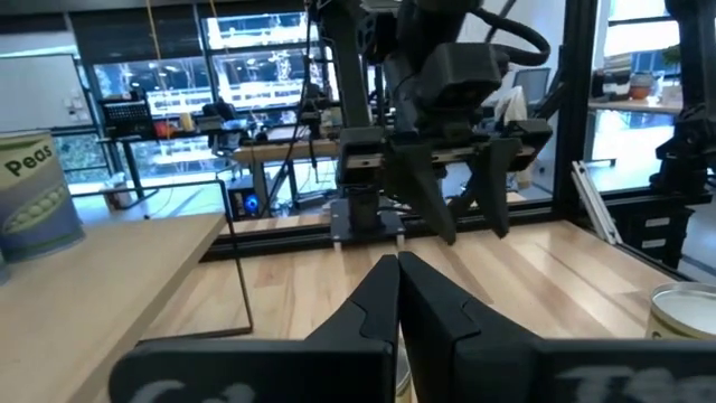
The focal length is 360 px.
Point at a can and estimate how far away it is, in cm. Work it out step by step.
Location: (40, 228)
Edge pixels: (10, 134), (45, 254)
Size in the image = √((45 − 10)² + (254 − 134)²) = 125 px
True size ≈ 9.5 cm
Distance from the camera = focal length × true size ÷ size in the image = 360 × 9.5 ÷ 125 = 27.4 cm
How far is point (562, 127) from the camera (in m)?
0.605
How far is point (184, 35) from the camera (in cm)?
371.1
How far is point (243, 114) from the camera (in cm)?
379.2
